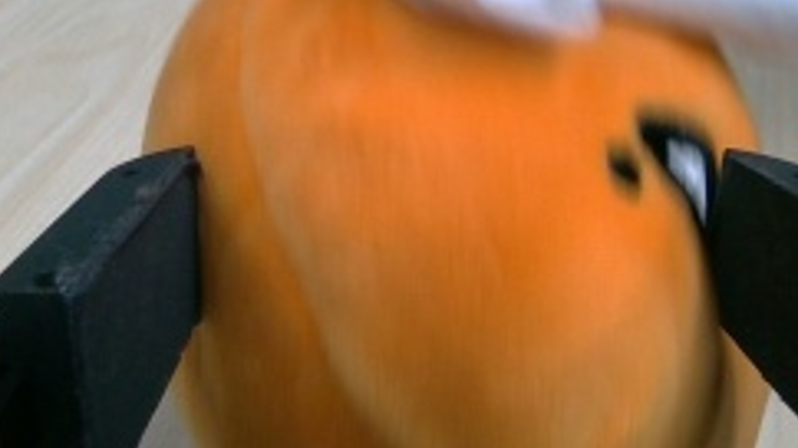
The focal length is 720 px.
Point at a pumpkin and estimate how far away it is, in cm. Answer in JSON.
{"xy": [463, 370], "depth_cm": 8.5}
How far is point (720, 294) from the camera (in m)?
0.09
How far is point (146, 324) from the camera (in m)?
0.08
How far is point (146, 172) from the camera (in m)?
0.08
